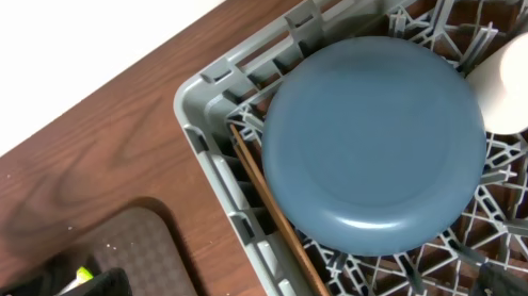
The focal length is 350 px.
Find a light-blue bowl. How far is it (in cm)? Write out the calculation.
Pixel: (376, 135)
Edge pixels: (264, 146), (484, 146)
Apparent size = 484 - 264 = 220 px
True size ~ 17.7 cm
Depth = focal length * true size / apparent size = 350 * 17.7 / 220 = 28.2 cm
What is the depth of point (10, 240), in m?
0.482
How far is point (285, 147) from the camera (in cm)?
28.9
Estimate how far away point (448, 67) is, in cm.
27.8
